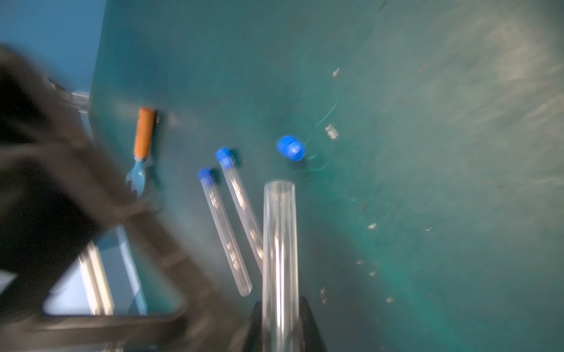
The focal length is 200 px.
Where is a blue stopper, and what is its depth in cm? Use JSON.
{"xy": [288, 145], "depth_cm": 17.2}
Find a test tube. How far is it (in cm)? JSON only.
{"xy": [208, 185], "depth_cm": 25.6}
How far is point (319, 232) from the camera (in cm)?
17.9
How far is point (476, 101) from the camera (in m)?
0.113
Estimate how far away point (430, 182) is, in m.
0.129
